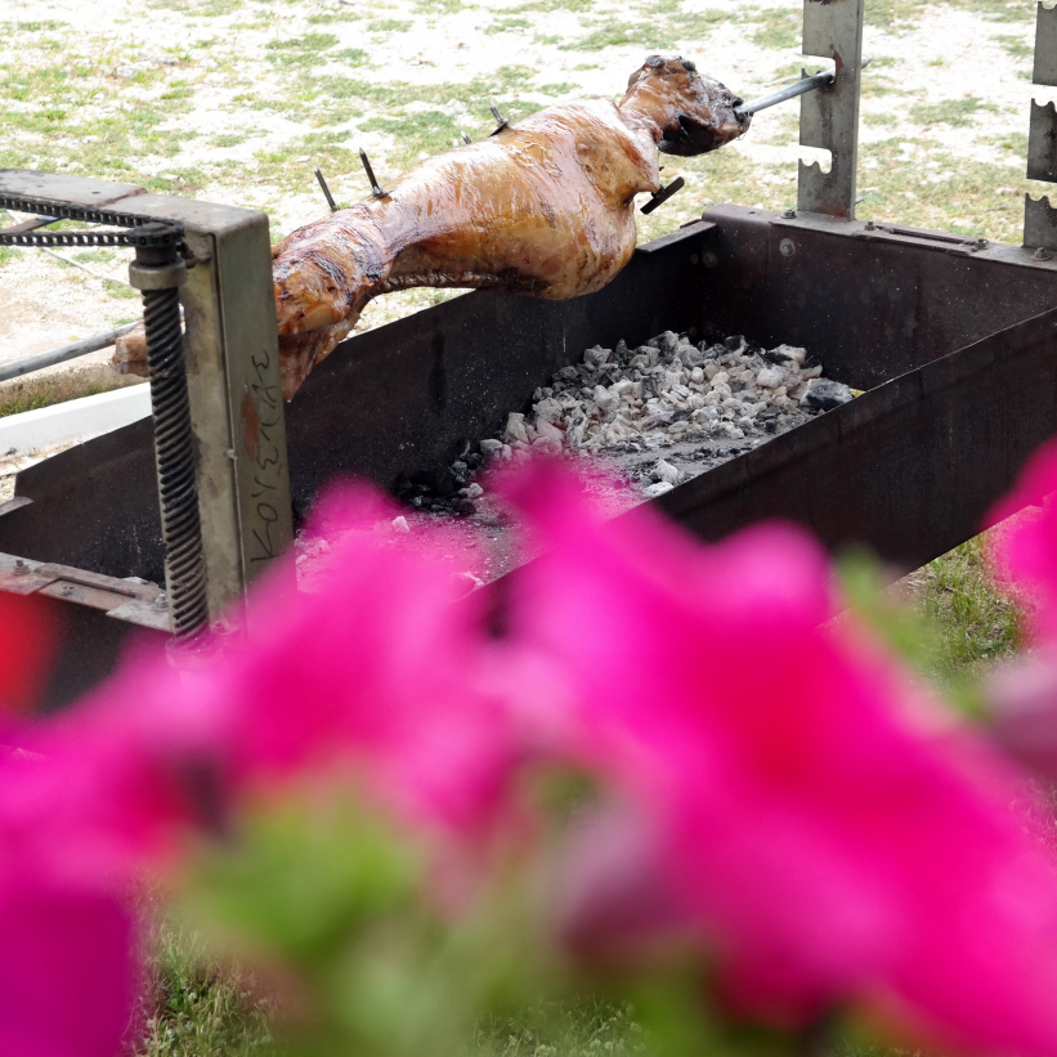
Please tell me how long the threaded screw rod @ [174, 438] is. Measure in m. 0.45
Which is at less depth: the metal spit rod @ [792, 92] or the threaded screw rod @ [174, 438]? threaded screw rod
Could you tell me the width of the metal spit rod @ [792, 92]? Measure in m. 0.02
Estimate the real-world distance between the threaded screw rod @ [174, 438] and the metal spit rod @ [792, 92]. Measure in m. 1.80
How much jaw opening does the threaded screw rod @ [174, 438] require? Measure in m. 0.04
